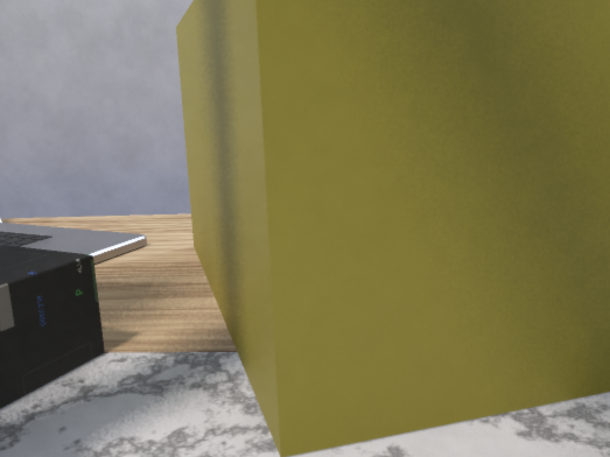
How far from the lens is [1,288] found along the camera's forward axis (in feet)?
1.042

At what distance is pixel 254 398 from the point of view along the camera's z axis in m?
0.323

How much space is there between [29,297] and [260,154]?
171 mm

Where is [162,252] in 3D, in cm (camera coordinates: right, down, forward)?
(-14.5, 2.4, 62.6)

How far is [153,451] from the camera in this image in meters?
0.279

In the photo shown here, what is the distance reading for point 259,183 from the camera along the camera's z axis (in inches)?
10.03

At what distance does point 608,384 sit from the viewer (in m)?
0.311

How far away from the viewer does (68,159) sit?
3.390ft

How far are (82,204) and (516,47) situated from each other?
0.921m

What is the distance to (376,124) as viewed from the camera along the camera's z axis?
24.9 cm

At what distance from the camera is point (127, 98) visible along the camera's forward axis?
3.320ft

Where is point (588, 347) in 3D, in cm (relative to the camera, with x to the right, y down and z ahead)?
(14.1, 5.9, 30.2)

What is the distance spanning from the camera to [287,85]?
0.775 ft

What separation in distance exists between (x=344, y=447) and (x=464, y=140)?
0.146 m

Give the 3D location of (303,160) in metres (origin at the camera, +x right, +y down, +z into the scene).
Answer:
(0.000, -0.027, 0.244)

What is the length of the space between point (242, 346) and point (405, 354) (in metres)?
0.116

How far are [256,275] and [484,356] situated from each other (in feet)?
0.372
